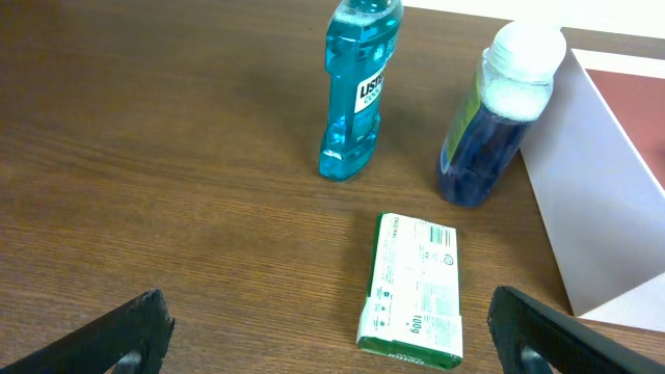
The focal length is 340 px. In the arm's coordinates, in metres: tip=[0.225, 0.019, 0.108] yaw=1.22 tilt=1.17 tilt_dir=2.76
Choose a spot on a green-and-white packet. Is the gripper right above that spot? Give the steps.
Green-and-white packet: pixel (414, 289)
Spot straight below the gripper: below the image
Gap right in the image ≈ 0.056 m
Gap up in the image ≈ 0.049 m
Image right, in the arm's axes = (cos(yaw), sin(yaw)) = (cos(1.22), sin(1.22)) = (0.344, 0.939)
Image up, in the arm's axes = (-sin(yaw), cos(yaw)) = (-0.939, 0.344)
Move = gap right × image right + gap up × image up = 0.056 × (0.344, 0.939) + 0.049 × (-0.939, 0.344) = (-0.027, 0.069) m
New position = tip + move = (0.225, 0.019) + (-0.027, 0.069) = (0.198, 0.088) m
Length of the move = √((-0.027)² + 0.069²) = 0.074 m
Lined up (within 0.02 m)? 0.074 ≥ 0.02, so no
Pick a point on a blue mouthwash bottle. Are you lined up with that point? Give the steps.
Blue mouthwash bottle: pixel (356, 88)
Spot straight below the gripper: below the image
Gap right in the image ≈ 0.017 m
Gap up in the image ≈ 0.157 m
Image right, in the arm's axes = (cos(yaw), sin(yaw)) = (cos(1.22), sin(1.22)) = (0.344, 0.939)
Image up, in the arm's axes = (-sin(yaw), cos(yaw)) = (-0.939, 0.344)
Move = gap right × image right + gap up × image up = 0.017 × (0.344, 0.939) + 0.157 × (-0.939, 0.344) = (-0.142, 0.070) m
New position = tip + move = (0.225, 0.019) + (-0.142, 0.070) = (0.083, 0.089) m
Length of the move = √((-0.142)² + 0.070²) = 0.158 m
Lined up (within 0.02 m)? 0.158 ≥ 0.02, so no
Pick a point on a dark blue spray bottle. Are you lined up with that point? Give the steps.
Dark blue spray bottle: pixel (494, 124)
Spot straight below the gripper: below the image
Gap right in the image ≈ 0.107 m
Gap up in the image ≈ 0.138 m
Image right, in the arm's axes = (cos(yaw), sin(yaw)) = (cos(1.22), sin(1.22)) = (0.344, 0.939)
Image up, in the arm's axes = (-sin(yaw), cos(yaw)) = (-0.939, 0.344)
Move = gap right × image right + gap up × image up = 0.107 × (0.344, 0.939) + 0.138 × (-0.939, 0.344) = (-0.093, 0.148) m
New position = tip + move = (0.225, 0.019) + (-0.093, 0.148) = (0.132, 0.167) m
Length of the move = √((-0.093)² + 0.148²) = 0.175 m
Lined up (within 0.02 m)? 0.175 ≥ 0.02, so no
